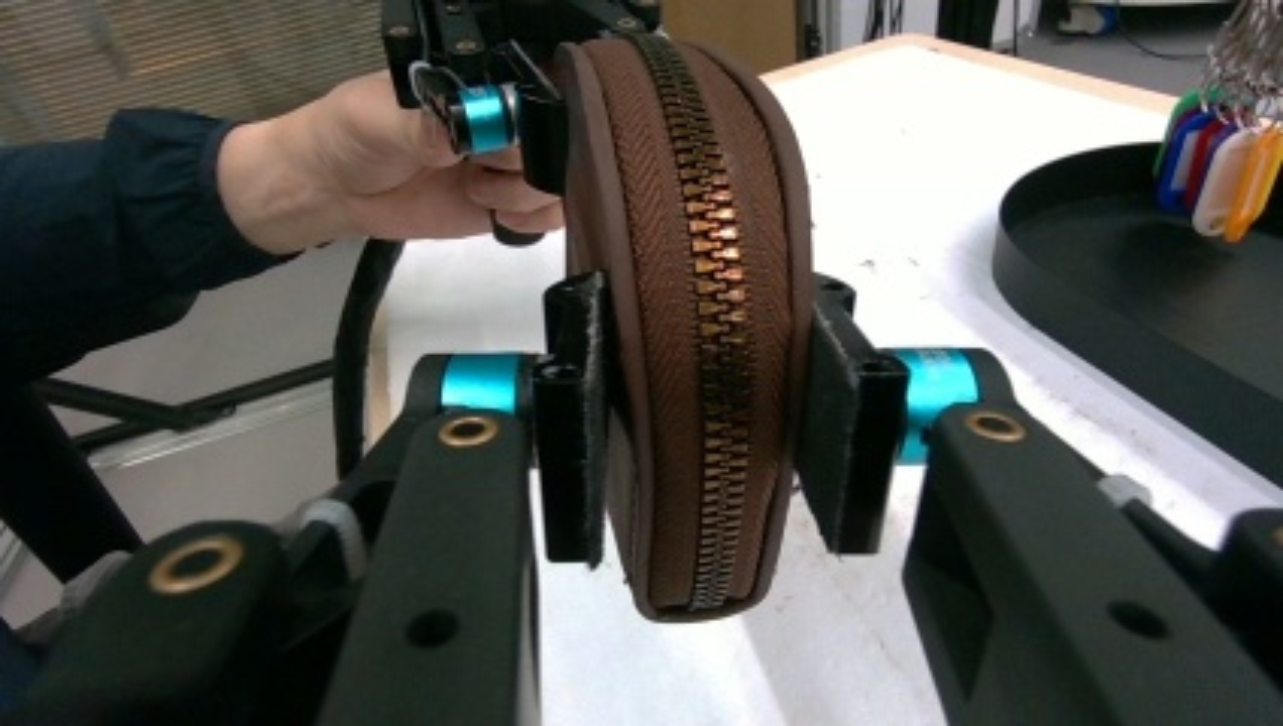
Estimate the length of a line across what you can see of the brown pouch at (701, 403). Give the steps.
Physical size ≈ 10.1 cm
Endpoints: (674, 43), (717, 616)
Size in pixels = √((717 - 674)² + (616 - 43)²) = 575 px
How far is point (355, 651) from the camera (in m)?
0.047
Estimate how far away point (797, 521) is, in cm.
23.5
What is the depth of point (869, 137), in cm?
47.2
